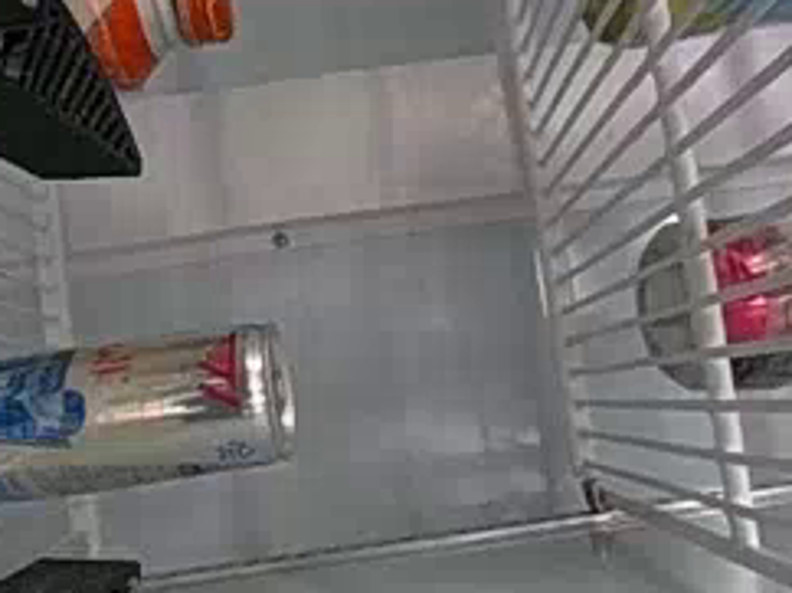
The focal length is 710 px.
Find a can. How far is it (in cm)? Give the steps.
Position in the image: (96, 417)
Edge pixels: (81, 349), (99, 489)
Size in the image = √((99 − 81)² + (489 − 349)²) = 141 px
Actual size ≈ 4.9 cm
Depth = focal length × actual size ÷ size in the image = 710 × 4.9 ÷ 141 = 24.7 cm
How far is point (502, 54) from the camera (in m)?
0.411
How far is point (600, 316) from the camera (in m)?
0.407
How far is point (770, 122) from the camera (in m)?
0.412
